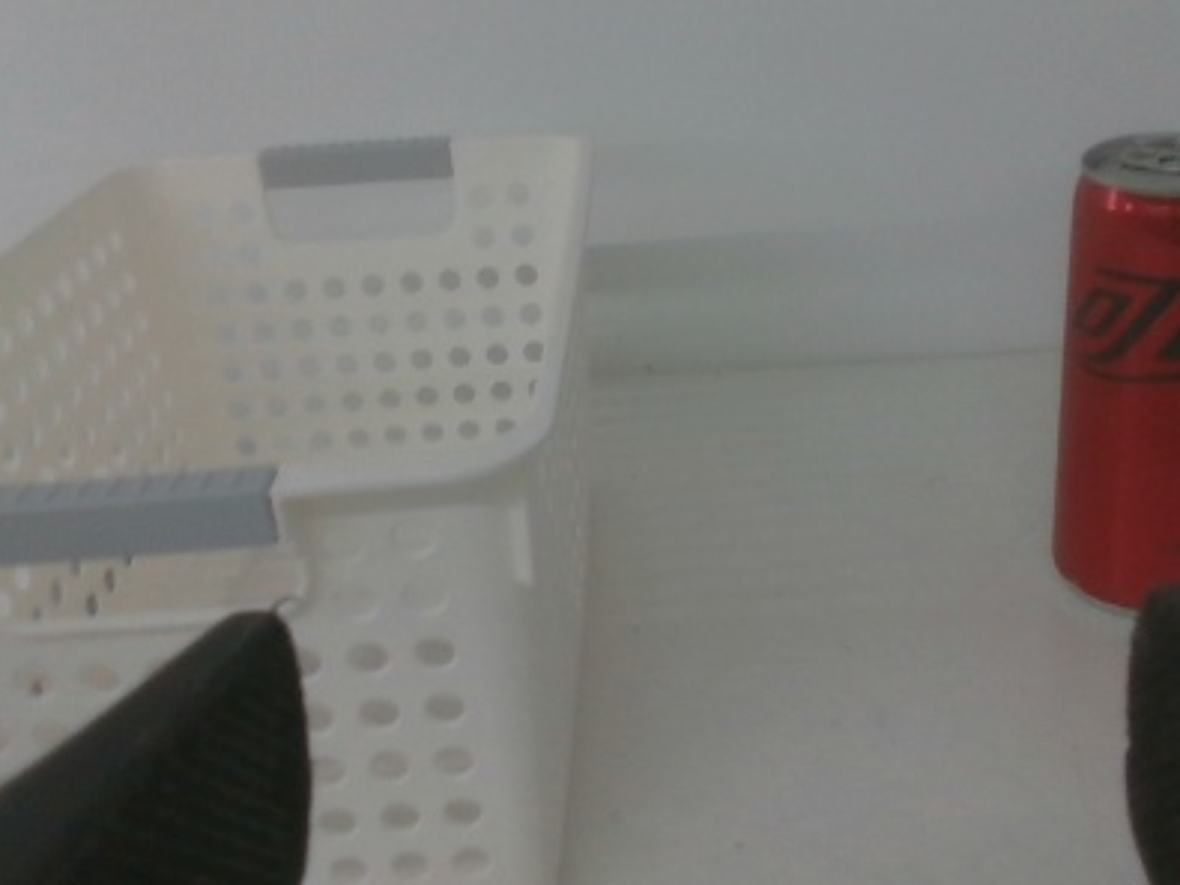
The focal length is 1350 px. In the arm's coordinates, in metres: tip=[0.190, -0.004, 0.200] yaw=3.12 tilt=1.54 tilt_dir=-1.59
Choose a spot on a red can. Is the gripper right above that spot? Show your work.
Red can: at (1166, 372)
Going straight down, the gripper lands: below the image
Error right in the image ~ 0.135 m
Error up in the image ~ 0.259 m
Image right, in the arm's axes = (cos(yaw), sin(yaw)) = (cos(3.12), sin(3.12)) = (-1.000, 0.022)
Image up, in the arm's axes = (-sin(yaw), cos(yaw)) = (-0.022, -1.000)
Move = error right * image right + error up * image up = 0.135 * (-1.000, 0.022) + 0.259 * (-0.022, -1.000) = (-0.141, -0.256) m
Goal = tip + move = (0.190, -0.004) + (-0.141, -0.256) = (0.049, -0.260) m
Distance to move = sqrt((-0.141)**2 + (-0.256)**2) = 0.292 m
Lined up (within 0.02 m)? 0.292 >= 0.02, so no
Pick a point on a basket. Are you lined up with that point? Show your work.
Basket: at (437, 363)
Going straight down, the gripper lands: below the image
Error right in the image ~ -0.104 m
Error up in the image ~ 0.397 m
Image right, in the arm's axes = (cos(yaw), sin(yaw)) = (cos(3.12), sin(3.12)) = (-1.000, 0.022)
Image up, in the arm's axes = (-sin(yaw), cos(yaw)) = (-0.022, -1.000)
Move = error right * image right + error up * image up = -0.104 * (-1.000, 0.022) + 0.397 * (-0.022, -1.000) = (0.095, -0.399) m
Goal = tip + move = (0.190, -0.004) + (0.095, -0.399) = (0.285, -0.403) m
Distance to move = sqrt(0.095**2 + (-0.399)**2) = 0.410 m
Lined up (within 0.02 m)? 0.410 >= 0.02, so no
